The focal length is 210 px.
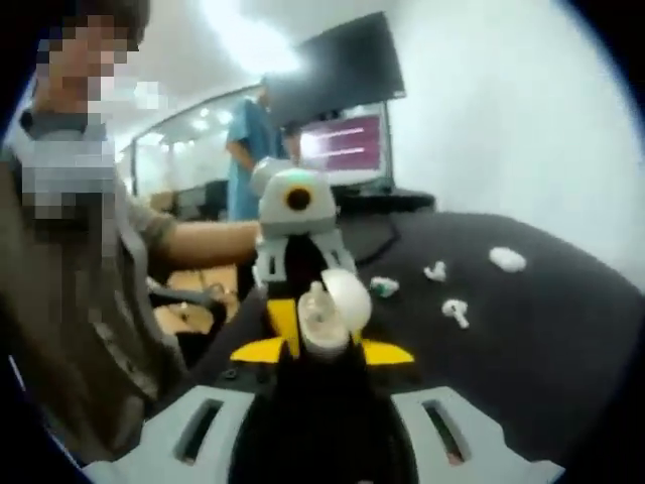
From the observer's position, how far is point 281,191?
0.627 ft

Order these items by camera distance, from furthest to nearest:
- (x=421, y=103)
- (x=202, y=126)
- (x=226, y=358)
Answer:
1. (x=202, y=126)
2. (x=421, y=103)
3. (x=226, y=358)

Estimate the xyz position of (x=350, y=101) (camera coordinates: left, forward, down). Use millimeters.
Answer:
(-94, 623, -493)

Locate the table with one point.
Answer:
(525,322)

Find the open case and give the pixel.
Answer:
[328, 319]

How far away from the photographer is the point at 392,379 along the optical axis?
6.6cm

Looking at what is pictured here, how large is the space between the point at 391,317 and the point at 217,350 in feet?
0.487

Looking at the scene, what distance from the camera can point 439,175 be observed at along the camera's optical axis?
3.701 ft

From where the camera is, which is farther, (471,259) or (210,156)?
(210,156)

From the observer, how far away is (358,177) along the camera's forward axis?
60.2 cm

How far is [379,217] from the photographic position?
23.77 inches

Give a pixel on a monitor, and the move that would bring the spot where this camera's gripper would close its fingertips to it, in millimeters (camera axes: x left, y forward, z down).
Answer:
(342, 132), offset (-61, 614, -479)

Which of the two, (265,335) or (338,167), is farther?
(338,167)

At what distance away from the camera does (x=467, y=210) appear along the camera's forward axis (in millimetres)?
856

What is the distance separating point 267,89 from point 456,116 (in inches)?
37.35

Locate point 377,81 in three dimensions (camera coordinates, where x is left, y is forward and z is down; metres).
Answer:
(-0.173, 0.525, -0.518)

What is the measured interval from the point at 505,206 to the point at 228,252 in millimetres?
861

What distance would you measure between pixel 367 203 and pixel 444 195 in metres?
0.479

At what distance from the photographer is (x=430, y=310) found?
17.2cm

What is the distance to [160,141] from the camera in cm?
248.9
